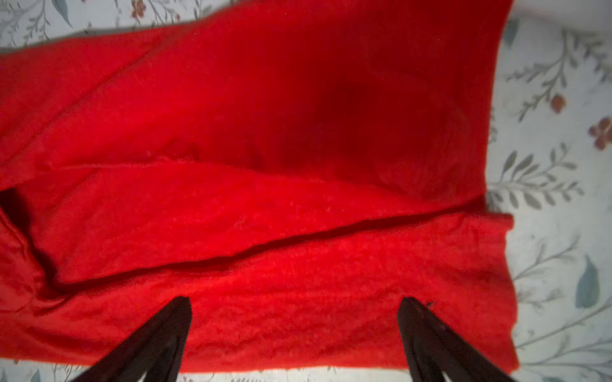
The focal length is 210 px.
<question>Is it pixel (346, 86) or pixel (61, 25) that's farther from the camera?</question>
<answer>pixel (61, 25)</answer>
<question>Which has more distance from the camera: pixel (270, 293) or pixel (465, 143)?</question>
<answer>pixel (270, 293)</answer>
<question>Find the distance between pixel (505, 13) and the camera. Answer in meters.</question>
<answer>0.123</answer>
